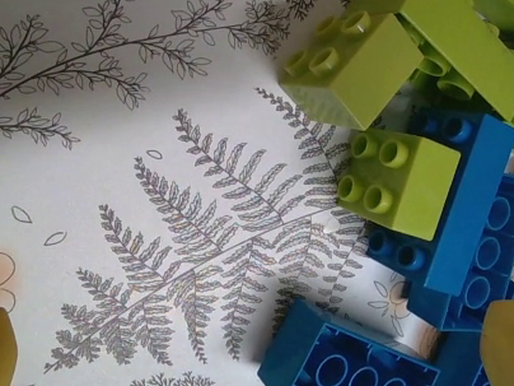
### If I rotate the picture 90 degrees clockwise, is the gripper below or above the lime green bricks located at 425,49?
above

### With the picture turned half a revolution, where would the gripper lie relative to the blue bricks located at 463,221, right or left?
right

